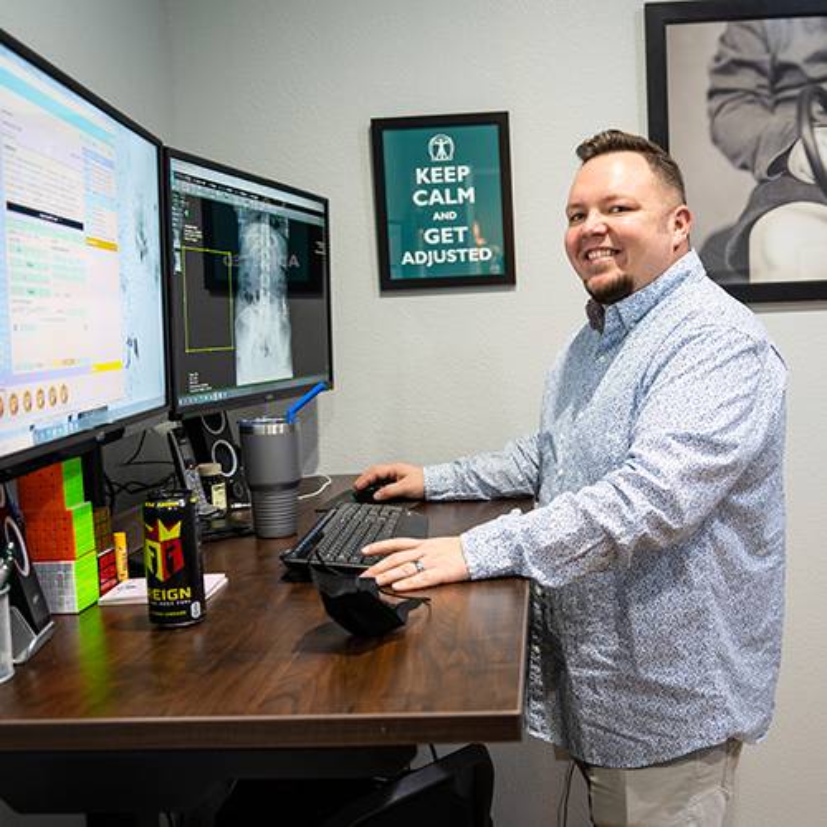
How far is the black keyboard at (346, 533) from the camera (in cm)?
155.5
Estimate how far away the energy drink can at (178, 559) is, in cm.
119.1
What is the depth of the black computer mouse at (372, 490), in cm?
200.1
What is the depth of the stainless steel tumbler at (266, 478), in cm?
167.6
